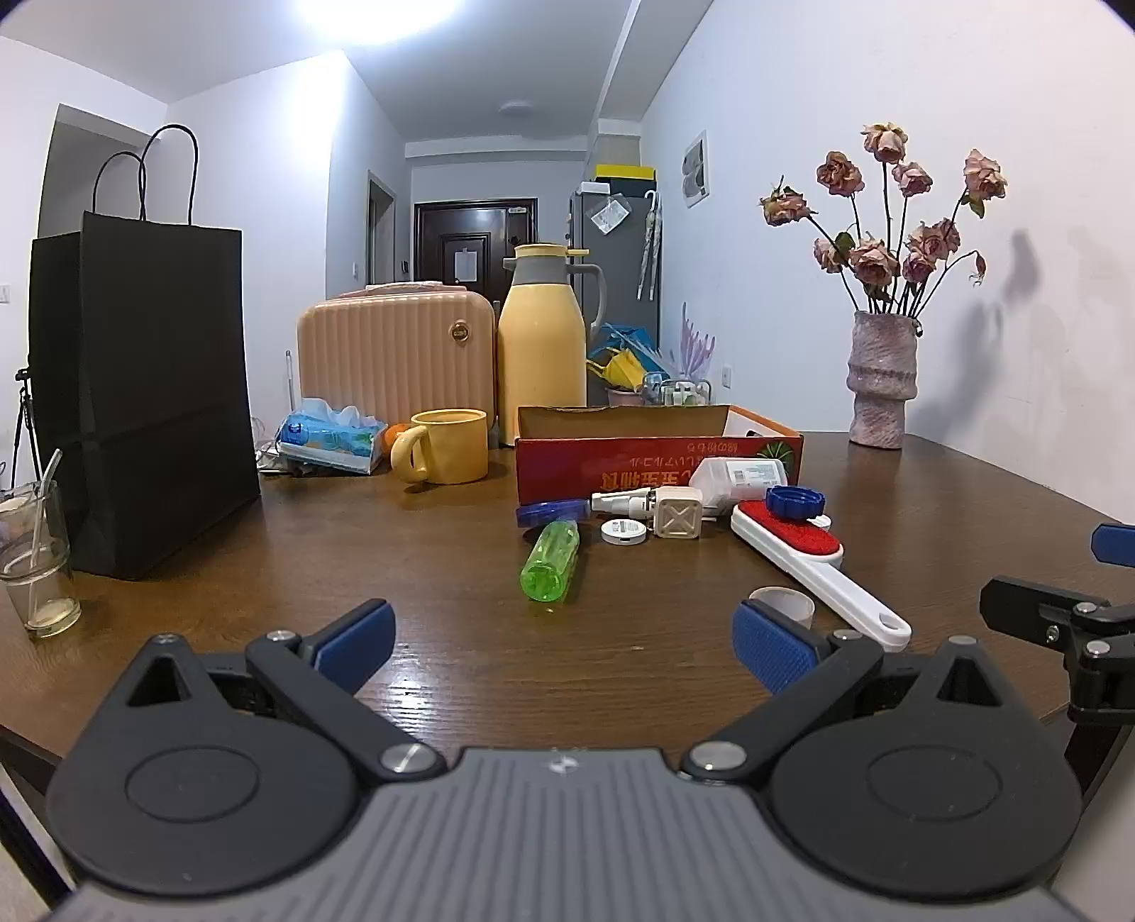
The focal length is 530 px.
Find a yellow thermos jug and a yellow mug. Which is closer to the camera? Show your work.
Yellow thermos jug: at (542, 344), depth ≈ 76.4 cm
Yellow mug: at (442, 446), depth ≈ 61.5 cm
Compare the depths: 61.5 < 76.4
Closer to the camera: yellow mug
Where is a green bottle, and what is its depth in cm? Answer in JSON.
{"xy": [550, 559], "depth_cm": 37.2}
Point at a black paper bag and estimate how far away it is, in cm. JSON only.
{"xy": [145, 396], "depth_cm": 36.7}
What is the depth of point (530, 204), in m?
4.557
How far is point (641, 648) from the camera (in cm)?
31.0
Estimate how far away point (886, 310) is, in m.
0.785
